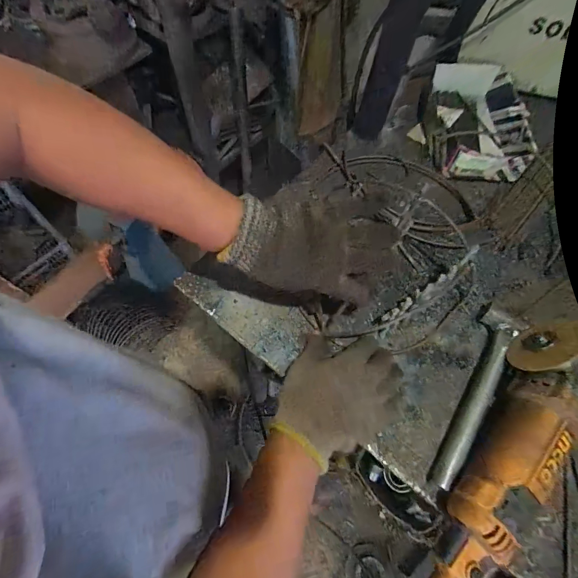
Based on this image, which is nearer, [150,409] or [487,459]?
[150,409]

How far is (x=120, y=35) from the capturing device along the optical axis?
33.95 inches

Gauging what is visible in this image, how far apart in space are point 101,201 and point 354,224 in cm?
24.7

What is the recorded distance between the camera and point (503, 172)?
1.875 feet

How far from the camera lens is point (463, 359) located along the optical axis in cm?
45.1

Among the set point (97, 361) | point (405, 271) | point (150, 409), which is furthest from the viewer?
point (405, 271)

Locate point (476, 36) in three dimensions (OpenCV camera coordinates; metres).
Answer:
(0.333, -0.449, 0.610)

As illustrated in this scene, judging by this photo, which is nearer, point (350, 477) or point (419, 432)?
point (419, 432)

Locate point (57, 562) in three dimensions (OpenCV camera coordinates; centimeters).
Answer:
(-12.3, 14.5, 18.2)

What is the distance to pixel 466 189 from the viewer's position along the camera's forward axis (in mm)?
576

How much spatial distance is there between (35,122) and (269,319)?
302 mm

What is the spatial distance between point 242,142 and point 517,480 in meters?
1.324

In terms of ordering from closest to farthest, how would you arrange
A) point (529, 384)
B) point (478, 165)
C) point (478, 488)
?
point (478, 488) < point (529, 384) < point (478, 165)

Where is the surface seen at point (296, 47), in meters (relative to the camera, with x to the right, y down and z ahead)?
(0.022, -0.696, 0.989)

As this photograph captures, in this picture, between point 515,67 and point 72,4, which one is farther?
point 72,4

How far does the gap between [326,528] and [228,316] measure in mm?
1005

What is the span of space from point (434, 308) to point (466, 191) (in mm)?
234

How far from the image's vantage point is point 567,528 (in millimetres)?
362

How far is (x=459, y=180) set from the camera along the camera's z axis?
1.903 ft

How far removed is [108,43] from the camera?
87.6 cm

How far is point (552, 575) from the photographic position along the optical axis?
34.1cm

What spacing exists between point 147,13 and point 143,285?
87.9 cm

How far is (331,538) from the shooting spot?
1.086m
